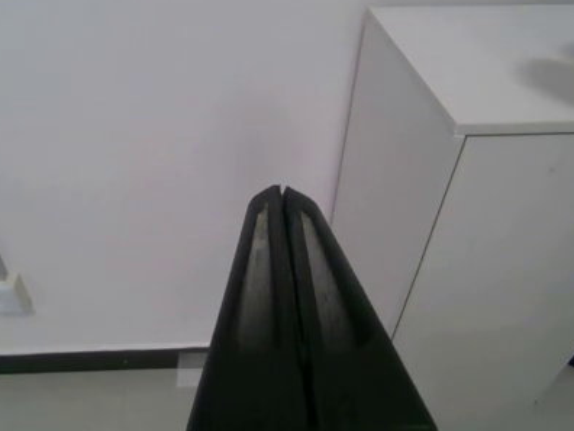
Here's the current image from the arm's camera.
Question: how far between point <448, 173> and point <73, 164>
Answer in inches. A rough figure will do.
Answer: ~18 inches

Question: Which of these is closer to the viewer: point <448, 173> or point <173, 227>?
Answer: point <448, 173>

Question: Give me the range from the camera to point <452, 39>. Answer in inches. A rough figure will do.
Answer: ~17 inches

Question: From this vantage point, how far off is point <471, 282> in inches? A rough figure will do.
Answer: ~16 inches

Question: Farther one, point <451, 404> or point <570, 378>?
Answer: point <570, 378>

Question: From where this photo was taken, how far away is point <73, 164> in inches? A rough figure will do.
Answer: ~23 inches

